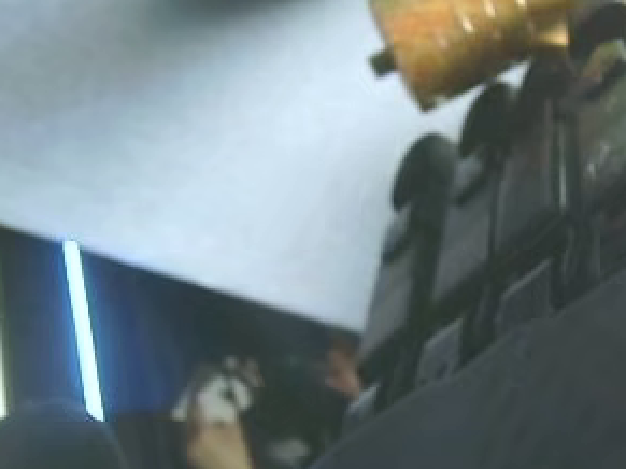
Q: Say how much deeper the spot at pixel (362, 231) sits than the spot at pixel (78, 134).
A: Approximately 10.4 cm.
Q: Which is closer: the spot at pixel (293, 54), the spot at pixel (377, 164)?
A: The spot at pixel (293, 54).
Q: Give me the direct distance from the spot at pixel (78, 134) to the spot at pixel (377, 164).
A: Approximately 12.7 cm.
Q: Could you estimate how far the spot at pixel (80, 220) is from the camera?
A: Approximately 30.0 cm.
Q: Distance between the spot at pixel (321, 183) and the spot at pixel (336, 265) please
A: Approximately 7.2 cm.
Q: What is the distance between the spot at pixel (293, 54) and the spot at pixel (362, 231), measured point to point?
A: Approximately 12.7 cm.
